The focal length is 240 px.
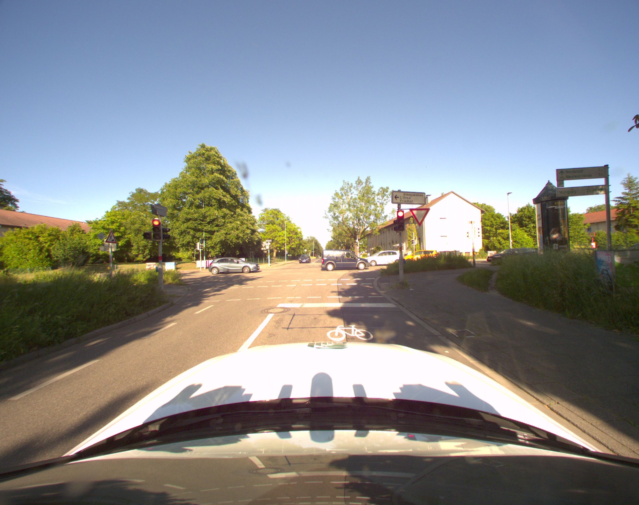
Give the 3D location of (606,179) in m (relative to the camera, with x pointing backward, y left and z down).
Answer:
(-5.16, -6.09, -1.52)

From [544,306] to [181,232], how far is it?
3284cm

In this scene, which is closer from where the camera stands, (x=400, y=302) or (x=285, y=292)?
(x=400, y=302)

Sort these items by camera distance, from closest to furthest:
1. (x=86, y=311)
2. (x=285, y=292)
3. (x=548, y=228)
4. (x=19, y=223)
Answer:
(x=86, y=311) → (x=285, y=292) → (x=548, y=228) → (x=19, y=223)

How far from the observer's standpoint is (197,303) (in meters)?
7.92

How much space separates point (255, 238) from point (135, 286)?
24.4 metres

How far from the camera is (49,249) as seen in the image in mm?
31815

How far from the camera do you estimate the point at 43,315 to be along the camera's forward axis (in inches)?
186

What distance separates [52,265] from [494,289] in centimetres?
4716

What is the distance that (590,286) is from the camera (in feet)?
15.8

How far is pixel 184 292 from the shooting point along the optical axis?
35.3 feet

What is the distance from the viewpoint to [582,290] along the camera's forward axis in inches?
186

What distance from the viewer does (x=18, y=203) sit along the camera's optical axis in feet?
176

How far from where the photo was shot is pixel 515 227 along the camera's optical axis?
1318 inches

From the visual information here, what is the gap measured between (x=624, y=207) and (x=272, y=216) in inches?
2421

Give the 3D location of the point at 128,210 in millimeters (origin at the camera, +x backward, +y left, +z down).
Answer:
(-40060, 32761, -6617)

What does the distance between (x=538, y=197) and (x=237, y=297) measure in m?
19.6

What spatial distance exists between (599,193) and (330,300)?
6895mm

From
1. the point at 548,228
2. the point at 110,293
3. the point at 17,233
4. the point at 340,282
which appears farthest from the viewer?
the point at 17,233

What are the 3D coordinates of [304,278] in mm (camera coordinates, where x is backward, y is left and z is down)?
(-13994, 1153, 1602)

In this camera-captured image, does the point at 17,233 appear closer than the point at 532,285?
No

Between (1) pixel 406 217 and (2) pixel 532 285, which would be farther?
(1) pixel 406 217

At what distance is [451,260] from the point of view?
1437 cm
